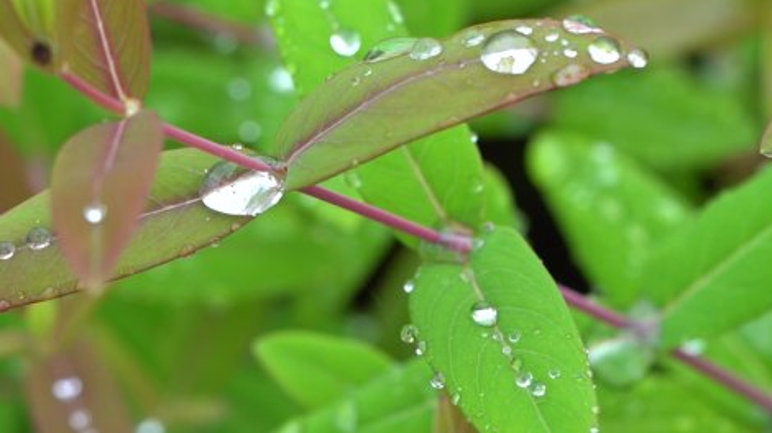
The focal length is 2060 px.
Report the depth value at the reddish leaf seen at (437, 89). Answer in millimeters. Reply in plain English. From the lens, the reddish leaf seen at (437, 89) is about 138 millimeters away.
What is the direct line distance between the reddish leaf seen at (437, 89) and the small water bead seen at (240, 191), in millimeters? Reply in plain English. The Euclidean distance from the reddish leaf seen at (437, 89) to the small water bead seen at (240, 191) measures 16 millimeters.
